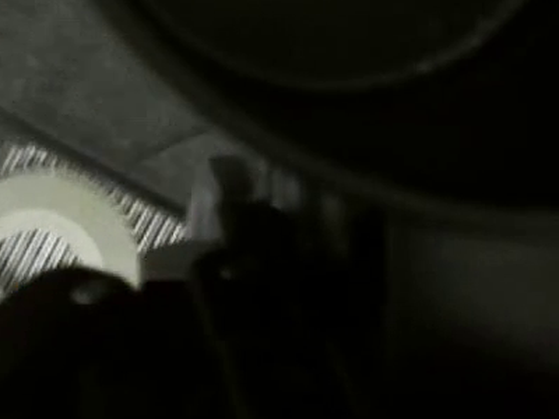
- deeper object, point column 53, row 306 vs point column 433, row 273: point column 53, row 306
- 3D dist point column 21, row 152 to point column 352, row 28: 15.3 cm
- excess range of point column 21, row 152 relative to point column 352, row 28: 13.0 cm
